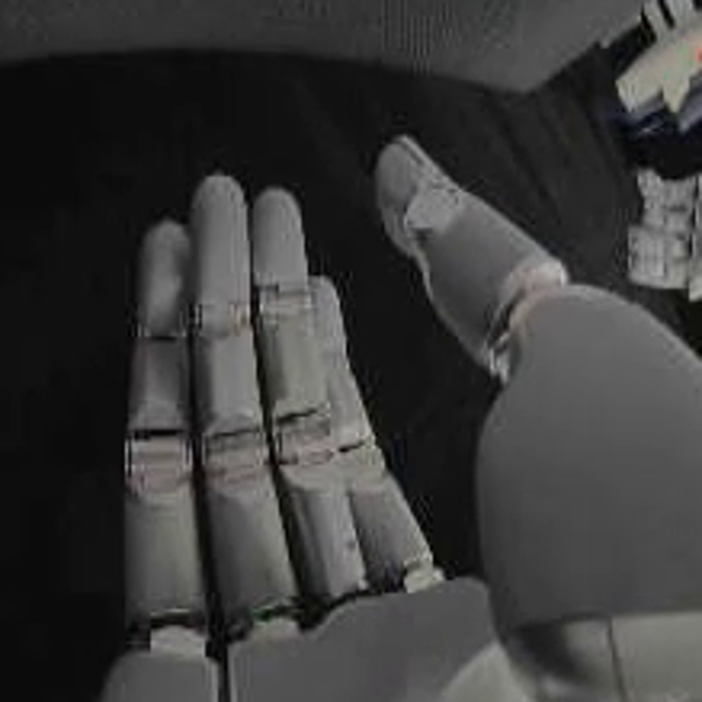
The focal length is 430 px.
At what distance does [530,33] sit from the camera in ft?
1.624

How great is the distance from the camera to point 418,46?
0.434 meters

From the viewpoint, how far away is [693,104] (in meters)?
1.289

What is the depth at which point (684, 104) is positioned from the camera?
1326 mm
